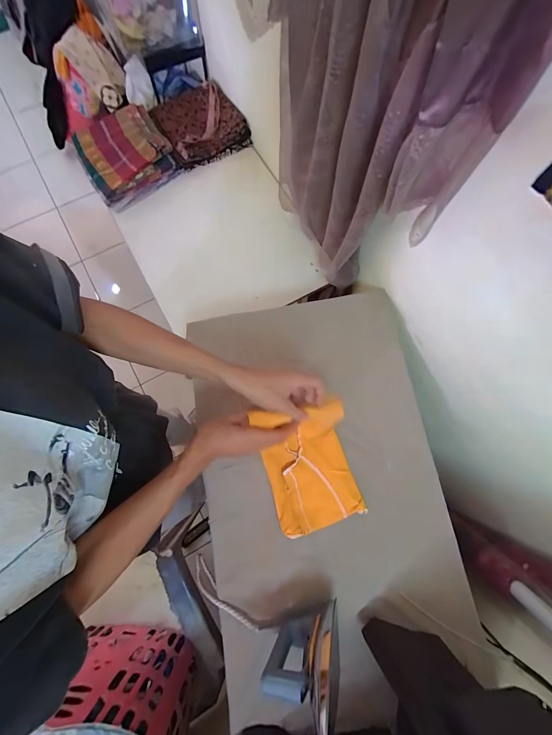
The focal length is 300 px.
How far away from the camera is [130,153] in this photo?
2.919 ft

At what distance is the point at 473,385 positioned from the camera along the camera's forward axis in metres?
0.616

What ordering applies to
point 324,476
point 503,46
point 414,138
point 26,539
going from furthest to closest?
point 324,476
point 414,138
point 503,46
point 26,539

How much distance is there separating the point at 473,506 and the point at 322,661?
0.599 m

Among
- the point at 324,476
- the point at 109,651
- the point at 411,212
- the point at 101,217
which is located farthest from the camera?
the point at 101,217

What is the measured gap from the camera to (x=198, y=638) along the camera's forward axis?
0.845 metres

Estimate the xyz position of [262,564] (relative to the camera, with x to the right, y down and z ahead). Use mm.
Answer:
(-27, 380, 576)

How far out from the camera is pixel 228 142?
3.127ft

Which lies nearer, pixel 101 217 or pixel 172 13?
pixel 172 13

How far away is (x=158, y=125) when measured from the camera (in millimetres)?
925

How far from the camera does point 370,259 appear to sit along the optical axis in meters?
0.717

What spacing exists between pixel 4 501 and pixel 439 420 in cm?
81.6

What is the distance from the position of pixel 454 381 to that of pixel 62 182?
7.335ft

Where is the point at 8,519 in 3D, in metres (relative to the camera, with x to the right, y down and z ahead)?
(-0.212, 0.121, 0.237)

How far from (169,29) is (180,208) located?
1.805 ft

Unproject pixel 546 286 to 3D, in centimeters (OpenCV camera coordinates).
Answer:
(36.3, -10.8, 40.1)

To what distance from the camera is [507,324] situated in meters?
0.489

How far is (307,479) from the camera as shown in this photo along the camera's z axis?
606 mm

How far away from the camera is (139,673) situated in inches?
25.53

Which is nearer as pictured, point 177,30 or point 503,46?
point 503,46

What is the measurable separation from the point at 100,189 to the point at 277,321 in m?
0.691

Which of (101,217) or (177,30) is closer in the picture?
(177,30)

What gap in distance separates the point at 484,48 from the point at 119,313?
492mm
